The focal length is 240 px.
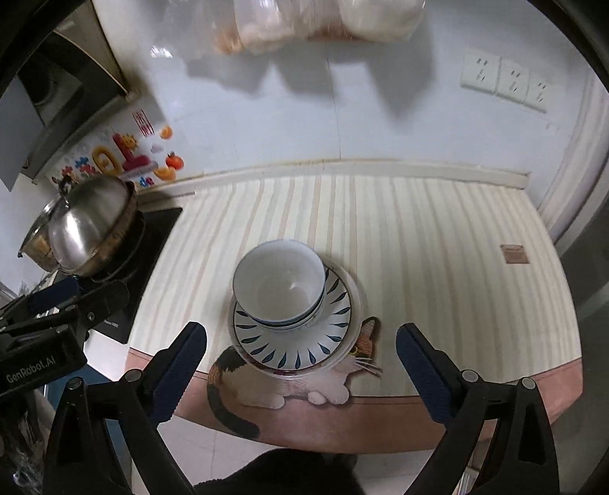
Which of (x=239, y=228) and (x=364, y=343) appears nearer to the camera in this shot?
(x=364, y=343)

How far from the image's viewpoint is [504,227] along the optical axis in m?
0.388

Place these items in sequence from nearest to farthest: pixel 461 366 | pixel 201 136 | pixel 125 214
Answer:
pixel 461 366 → pixel 125 214 → pixel 201 136

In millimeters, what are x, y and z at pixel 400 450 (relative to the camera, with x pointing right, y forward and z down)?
(135, 221, 280)

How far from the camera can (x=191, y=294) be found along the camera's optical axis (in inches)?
16.95

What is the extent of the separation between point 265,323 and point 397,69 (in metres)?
0.467

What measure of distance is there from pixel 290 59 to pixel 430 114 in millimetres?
291

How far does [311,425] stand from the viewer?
265 mm

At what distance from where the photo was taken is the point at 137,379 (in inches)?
2.44

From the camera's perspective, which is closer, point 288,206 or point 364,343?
point 364,343

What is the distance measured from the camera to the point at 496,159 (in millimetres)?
412

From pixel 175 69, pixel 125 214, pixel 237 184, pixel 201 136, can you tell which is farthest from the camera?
pixel 237 184

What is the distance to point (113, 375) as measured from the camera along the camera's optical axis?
341 millimetres

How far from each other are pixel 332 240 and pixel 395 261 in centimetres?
12.5

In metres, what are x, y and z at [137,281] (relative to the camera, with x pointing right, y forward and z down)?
(-0.403, 0.474, 0.078)

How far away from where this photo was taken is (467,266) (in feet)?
1.192

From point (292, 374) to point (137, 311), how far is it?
0.386 metres

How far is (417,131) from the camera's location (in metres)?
0.423

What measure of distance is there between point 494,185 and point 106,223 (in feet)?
3.024

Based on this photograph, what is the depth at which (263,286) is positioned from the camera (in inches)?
12.08

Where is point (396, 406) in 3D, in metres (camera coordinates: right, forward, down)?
(0.131, 0.264, 0.223)

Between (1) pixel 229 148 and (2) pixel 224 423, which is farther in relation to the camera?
(1) pixel 229 148
